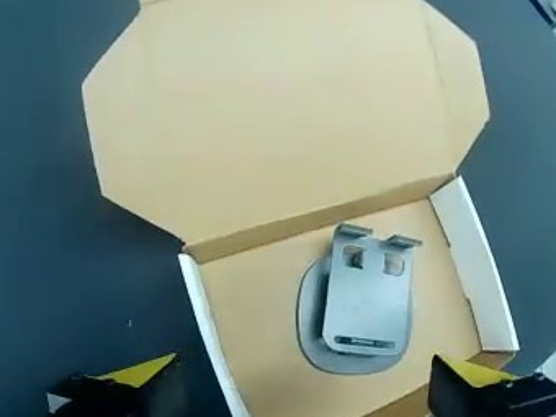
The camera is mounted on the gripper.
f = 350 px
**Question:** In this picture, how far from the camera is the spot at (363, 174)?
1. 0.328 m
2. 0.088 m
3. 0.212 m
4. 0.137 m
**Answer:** 3

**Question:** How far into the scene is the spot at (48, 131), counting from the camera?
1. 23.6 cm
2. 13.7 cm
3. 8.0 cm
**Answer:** 1

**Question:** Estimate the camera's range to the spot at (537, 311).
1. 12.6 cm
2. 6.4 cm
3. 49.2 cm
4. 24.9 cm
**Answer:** 4

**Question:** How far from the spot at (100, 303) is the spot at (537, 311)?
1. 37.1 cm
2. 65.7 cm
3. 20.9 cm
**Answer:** 1

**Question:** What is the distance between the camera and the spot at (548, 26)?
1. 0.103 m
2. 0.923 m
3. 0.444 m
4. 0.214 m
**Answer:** 3

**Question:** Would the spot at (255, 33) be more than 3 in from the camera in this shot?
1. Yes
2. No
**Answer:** 1

